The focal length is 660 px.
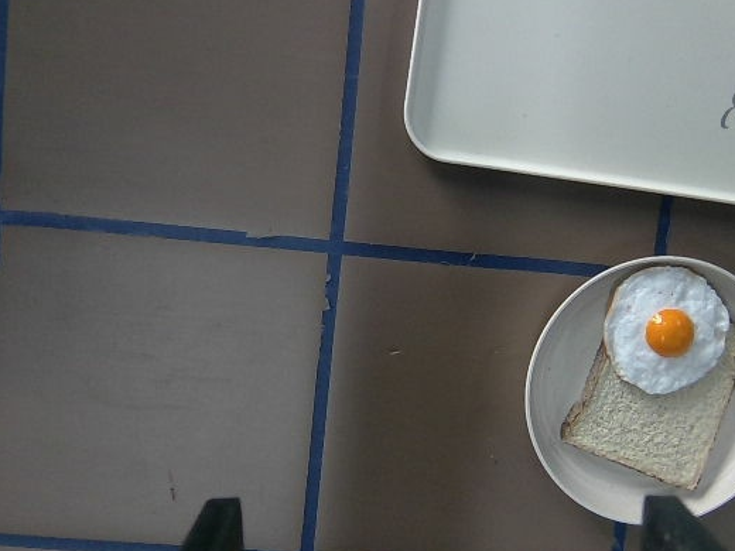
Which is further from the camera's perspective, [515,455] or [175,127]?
[515,455]

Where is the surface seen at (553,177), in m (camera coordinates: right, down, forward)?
(0.134, -0.071, 0.471)

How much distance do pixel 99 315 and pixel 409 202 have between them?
0.235 meters

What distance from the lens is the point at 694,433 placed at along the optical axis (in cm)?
47.6

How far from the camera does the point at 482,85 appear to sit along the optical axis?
464mm

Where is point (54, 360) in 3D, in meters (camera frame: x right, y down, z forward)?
(-0.224, 0.061, 0.475)

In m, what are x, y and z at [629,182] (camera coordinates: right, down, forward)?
(0.190, -0.067, 0.471)

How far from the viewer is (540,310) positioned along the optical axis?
0.483 m

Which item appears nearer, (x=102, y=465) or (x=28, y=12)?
(x=28, y=12)

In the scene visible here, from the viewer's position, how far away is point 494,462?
0.493 metres

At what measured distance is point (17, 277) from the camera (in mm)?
468

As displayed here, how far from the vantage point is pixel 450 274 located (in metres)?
0.478

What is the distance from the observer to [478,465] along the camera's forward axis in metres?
0.492

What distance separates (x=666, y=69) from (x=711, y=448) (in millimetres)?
284

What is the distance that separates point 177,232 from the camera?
469 millimetres

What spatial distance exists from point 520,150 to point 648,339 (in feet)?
0.530

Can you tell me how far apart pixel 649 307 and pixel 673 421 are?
0.091 m

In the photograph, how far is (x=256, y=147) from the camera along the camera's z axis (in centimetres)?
46.5

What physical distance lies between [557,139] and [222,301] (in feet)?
0.879

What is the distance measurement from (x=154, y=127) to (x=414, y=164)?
184 mm
